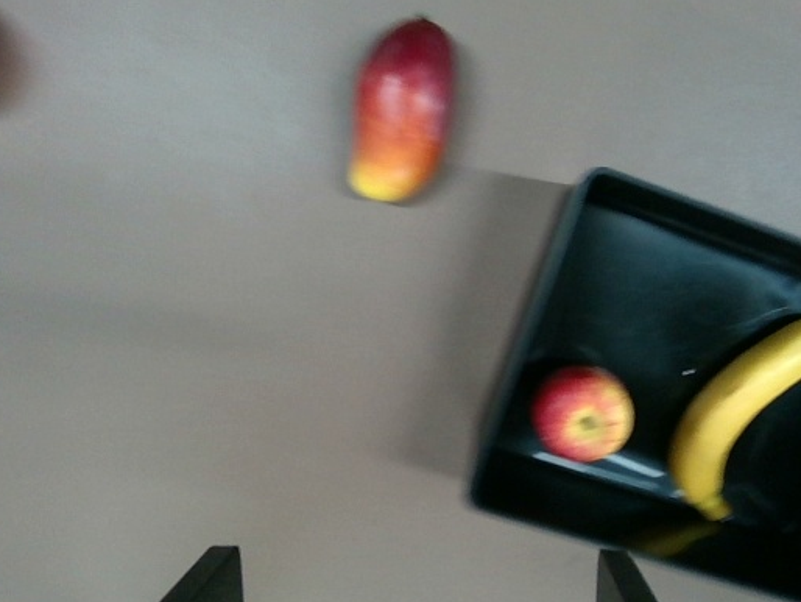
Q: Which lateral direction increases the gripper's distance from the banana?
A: left
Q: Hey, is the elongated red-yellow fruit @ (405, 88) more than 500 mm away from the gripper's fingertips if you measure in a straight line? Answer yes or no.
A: No
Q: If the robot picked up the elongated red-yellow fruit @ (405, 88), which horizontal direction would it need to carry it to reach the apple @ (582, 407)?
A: right
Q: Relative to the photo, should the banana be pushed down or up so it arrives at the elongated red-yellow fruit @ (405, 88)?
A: up
